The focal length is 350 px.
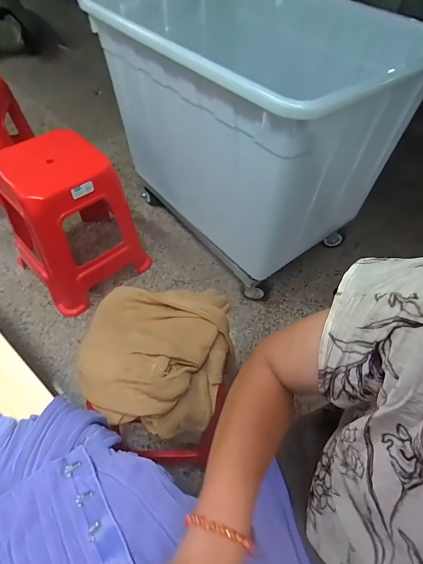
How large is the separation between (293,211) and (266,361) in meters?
0.880

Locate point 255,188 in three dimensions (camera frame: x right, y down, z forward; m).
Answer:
(0.131, -0.278, 1.031)

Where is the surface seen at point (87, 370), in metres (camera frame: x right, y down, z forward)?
(-0.255, 0.183, 0.715)

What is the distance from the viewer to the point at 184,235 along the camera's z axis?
148.0 cm

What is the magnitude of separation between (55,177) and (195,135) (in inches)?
17.47

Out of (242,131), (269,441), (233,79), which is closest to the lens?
(269,441)

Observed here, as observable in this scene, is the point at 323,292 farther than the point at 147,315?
Yes

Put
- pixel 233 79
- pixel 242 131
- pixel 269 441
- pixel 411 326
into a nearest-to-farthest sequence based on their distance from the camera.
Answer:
pixel 411 326
pixel 269 441
pixel 233 79
pixel 242 131

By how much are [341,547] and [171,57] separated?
3.123 ft

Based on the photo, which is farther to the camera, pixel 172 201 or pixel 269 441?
pixel 172 201

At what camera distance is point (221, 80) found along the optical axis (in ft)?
2.407

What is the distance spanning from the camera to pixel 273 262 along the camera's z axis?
1420mm

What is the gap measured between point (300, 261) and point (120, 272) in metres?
0.734

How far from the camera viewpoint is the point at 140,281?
138.3 cm

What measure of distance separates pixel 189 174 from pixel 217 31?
733mm

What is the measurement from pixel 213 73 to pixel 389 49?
617mm

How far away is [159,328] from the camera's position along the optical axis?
751mm

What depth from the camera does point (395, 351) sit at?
24.8 centimetres

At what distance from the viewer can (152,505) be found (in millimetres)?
369

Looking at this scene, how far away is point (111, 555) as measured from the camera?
1.049ft

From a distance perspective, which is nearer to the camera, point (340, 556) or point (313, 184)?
point (340, 556)

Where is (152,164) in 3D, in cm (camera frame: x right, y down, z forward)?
(-21.9, -43.9, 129.1)

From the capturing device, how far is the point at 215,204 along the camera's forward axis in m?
1.175
